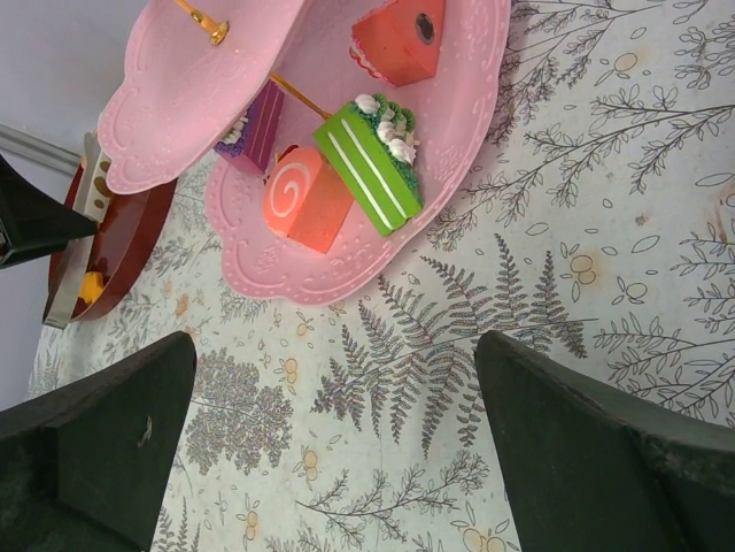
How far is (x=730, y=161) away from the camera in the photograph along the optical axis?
0.621 ft

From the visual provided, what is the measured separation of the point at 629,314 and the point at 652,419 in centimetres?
12.6

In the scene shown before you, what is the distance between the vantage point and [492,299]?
0.24 meters

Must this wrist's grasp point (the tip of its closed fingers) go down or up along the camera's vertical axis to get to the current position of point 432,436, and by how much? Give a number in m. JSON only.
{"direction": "down", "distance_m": 0.056}

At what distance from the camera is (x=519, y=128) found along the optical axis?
0.25 meters

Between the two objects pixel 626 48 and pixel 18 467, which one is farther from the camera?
pixel 626 48

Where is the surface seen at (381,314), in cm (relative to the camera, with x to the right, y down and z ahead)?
(0.7, 2.1, 27.8)

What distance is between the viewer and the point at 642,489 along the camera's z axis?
0.233ft

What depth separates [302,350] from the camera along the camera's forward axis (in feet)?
1.02

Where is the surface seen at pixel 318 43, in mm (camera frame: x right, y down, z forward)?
(-39, -181, 386)

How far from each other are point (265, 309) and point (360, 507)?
151 millimetres

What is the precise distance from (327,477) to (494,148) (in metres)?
0.20

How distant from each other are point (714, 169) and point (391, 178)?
0.454 ft

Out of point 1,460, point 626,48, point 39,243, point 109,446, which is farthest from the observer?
point 39,243

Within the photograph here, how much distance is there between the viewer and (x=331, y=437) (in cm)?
27.6

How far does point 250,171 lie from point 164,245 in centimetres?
15.3

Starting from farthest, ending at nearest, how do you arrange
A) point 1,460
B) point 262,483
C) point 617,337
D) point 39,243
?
point 39,243, point 262,483, point 617,337, point 1,460

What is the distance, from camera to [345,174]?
10.78 inches

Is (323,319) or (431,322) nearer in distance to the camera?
(431,322)

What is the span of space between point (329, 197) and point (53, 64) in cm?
52.5

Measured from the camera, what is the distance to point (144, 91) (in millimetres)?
307

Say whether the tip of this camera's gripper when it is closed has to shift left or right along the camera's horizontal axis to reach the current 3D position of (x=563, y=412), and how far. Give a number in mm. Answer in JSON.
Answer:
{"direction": "right", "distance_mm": 47}

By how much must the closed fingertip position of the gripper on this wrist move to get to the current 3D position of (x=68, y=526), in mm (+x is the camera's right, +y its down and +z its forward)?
(-39, 21, -71)

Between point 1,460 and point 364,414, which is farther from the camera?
point 364,414

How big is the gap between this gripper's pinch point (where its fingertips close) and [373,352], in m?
0.13

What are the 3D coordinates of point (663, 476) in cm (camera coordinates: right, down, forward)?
(3.9, 2.6, 6.7)

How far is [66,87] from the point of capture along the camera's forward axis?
0.64 m
